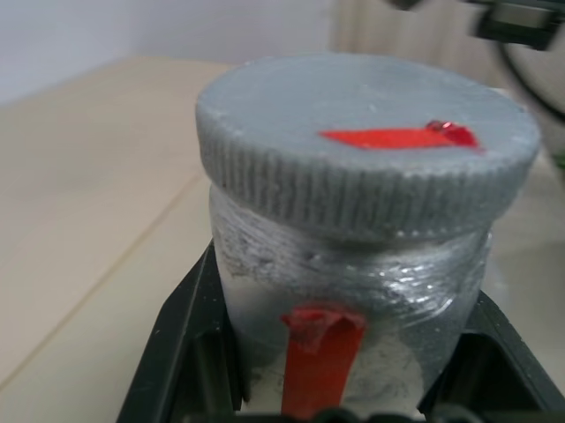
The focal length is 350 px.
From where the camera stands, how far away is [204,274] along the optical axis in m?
0.070

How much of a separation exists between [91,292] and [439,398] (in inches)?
8.93

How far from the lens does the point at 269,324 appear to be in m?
0.056

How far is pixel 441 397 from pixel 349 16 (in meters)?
0.884

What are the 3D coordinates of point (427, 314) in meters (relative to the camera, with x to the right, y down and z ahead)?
(0.023, 0.016, 0.054)

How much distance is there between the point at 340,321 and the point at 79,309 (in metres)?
0.218

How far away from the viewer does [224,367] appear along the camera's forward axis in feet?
0.202

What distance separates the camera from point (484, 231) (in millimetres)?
55

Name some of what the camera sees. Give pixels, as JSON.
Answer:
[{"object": "grey ribbed lid", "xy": [367, 146]}]

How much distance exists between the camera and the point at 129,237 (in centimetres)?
26.9

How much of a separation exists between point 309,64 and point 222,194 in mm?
32

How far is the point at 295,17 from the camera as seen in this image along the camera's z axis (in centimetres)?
80.4

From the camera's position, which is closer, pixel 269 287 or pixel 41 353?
pixel 269 287

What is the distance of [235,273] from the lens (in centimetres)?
5.7

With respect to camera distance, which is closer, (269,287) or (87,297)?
(269,287)

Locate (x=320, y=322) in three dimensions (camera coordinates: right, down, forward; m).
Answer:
(0.006, 0.017, 0.054)

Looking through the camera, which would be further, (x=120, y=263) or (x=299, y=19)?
(x=299, y=19)

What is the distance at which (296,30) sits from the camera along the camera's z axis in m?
0.815
